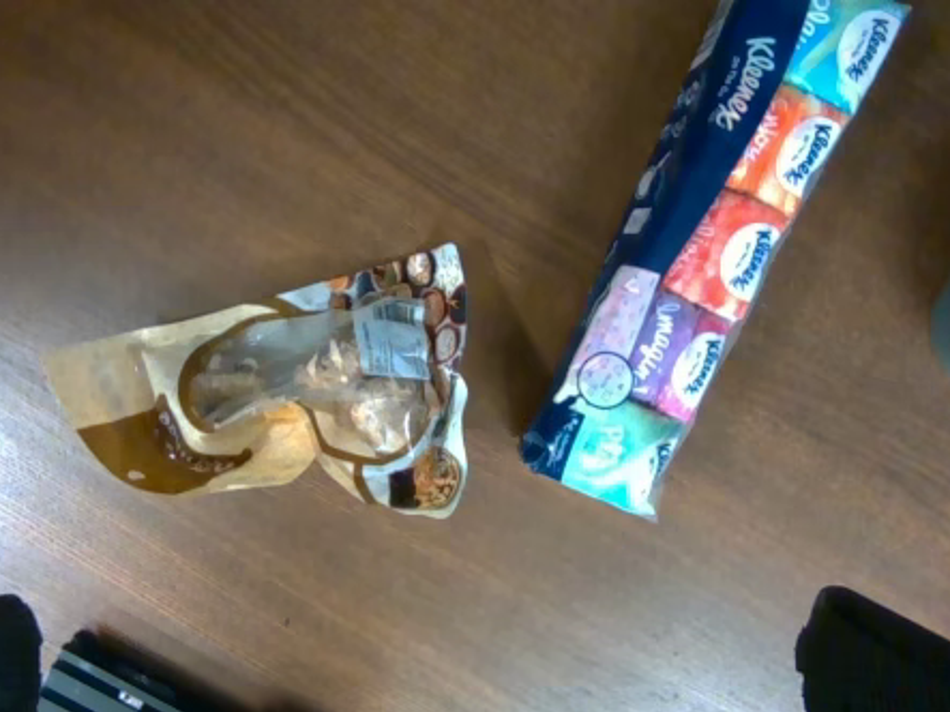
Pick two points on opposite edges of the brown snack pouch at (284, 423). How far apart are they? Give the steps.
Actual size ≈ 17.7 cm
Endpoints: (110, 471), (460, 376)
Size in the image = √((460 − 110)² + (471 − 376)²) = 363 px
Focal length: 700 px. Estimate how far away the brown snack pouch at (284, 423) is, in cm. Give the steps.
Depth = focal length × actual size / size in the image = 700 × 17.7 / 363 = 34.1 cm
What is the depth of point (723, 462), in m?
0.40
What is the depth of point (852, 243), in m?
0.38
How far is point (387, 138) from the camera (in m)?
0.37
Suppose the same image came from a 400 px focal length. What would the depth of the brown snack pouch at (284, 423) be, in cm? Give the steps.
Depth = focal length × actual size / size in the image = 400 × 17.7 / 363 = 19.5 cm
